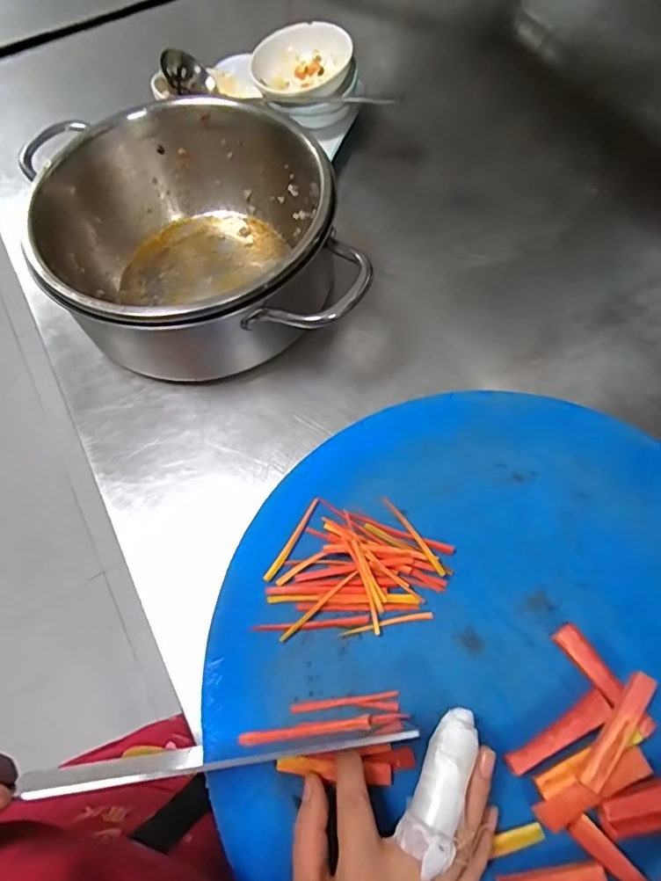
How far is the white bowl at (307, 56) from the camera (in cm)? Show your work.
Edges: (250, 60), (352, 60)
Actual size ≈ 12.4 cm
Apparent size = 352 - 250 = 102 px
Focal length ≈ 510 px
Distance = focal length · actual size / apparent size = 510 · 12.4 / 102 = 62.0 cm
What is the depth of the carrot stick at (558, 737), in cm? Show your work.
Edges: (512, 772), (606, 700)
Actual size ≈ 7.3 cm
Apparent size = √((606 - 512)² + (772 - 700)²) = 118 px
Distance = focal length · actual size / apparent size = 510 · 7.3 / 118 = 31.6 cm
